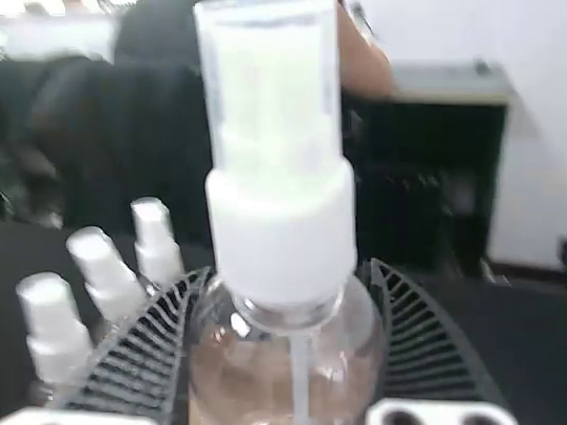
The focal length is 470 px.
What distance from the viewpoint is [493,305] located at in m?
0.379

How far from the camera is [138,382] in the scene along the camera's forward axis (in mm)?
87

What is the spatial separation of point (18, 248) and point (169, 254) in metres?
0.322

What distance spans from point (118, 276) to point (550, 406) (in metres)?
0.270

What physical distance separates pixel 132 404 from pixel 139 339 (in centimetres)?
1.5

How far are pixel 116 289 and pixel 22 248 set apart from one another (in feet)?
1.057

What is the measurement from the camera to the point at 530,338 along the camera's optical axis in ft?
1.133

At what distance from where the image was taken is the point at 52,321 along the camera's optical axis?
0.738 ft

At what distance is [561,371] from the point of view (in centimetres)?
31.9

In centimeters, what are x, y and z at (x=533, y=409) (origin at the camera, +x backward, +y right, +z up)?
(-29.5, 15.2, -12.0)

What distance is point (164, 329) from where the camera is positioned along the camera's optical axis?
0.328ft

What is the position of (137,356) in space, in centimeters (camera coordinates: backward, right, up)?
(-9.3, -2.8, -2.8)

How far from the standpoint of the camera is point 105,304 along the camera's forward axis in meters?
0.269

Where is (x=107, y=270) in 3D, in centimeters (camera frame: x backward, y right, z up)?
(-26.6, -9.8, -3.2)

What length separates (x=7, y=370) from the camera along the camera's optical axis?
0.363 meters

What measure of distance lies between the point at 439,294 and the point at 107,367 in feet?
1.145

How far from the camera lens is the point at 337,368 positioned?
9.4 centimetres
